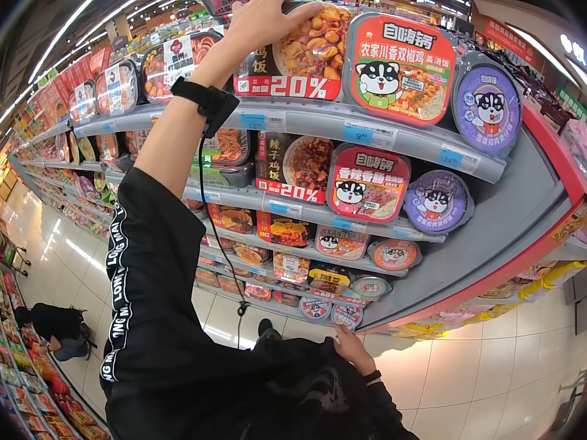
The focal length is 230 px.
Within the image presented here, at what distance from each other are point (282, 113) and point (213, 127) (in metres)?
0.106

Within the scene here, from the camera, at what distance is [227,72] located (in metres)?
0.206

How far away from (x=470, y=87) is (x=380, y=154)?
212 millimetres

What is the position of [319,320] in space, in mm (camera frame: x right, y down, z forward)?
(158, 611, 1263)

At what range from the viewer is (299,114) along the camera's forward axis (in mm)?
310

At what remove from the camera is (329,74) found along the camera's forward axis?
0.275 metres

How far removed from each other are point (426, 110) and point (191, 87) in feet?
1.011

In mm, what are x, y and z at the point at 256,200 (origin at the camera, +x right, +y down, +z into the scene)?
(-90, -48, 542)

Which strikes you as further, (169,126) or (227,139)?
(227,139)

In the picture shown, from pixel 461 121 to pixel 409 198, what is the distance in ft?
0.706

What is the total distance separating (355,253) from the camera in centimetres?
67.1

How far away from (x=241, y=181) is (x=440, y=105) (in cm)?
47.0

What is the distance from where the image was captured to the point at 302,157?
0.450 meters

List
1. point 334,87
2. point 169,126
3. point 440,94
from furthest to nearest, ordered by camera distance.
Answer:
point 334,87
point 440,94
point 169,126

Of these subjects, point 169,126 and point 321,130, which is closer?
point 169,126

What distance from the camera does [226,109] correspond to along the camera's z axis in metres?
0.271

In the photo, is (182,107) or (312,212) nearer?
(182,107)

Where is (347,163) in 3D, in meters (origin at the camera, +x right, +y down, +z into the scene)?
(0.103, -0.107, 0.408)

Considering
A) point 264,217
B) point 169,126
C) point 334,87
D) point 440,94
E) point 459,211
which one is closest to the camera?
point 169,126

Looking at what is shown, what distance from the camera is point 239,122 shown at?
340mm

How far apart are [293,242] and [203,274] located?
3.406ft

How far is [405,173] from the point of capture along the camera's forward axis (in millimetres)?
383

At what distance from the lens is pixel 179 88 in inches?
8.05
